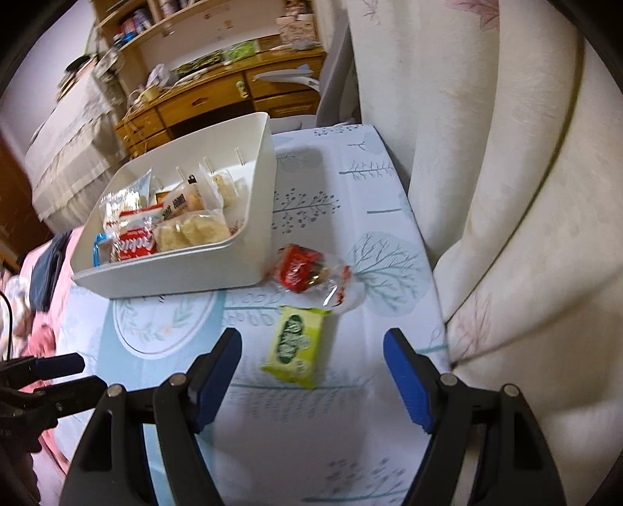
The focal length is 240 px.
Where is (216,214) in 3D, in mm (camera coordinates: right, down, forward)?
(-88, -49, 202)

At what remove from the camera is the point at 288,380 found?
193mm

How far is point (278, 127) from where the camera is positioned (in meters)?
0.416

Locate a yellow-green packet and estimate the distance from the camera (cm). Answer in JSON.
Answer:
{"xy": [294, 346], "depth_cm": 19.8}

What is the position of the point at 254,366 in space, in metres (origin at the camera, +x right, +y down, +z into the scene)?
(-0.056, 0.094, 0.210)

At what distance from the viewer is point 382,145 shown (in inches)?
13.81

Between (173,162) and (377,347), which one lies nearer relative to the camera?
(377,347)

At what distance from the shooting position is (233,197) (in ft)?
1.022

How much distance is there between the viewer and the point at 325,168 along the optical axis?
0.333m

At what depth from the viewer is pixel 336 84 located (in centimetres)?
38.9

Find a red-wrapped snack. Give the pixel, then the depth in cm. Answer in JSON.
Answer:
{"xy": [304, 272], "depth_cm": 21.6}

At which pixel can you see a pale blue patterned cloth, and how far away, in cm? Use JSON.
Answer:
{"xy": [331, 187], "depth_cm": 31.1}

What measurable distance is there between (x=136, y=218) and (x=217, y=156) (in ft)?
0.636

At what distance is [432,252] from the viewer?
0.245 m

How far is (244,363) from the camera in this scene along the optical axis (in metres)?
0.212

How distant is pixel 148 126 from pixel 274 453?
4.700 ft

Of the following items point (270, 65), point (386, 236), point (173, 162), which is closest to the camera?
point (386, 236)

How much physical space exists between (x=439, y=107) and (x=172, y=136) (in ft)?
4.383

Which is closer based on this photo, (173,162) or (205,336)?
(205,336)

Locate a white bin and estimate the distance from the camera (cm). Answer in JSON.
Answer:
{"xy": [175, 272], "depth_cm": 20.8}

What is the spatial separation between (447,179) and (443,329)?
0.143 metres
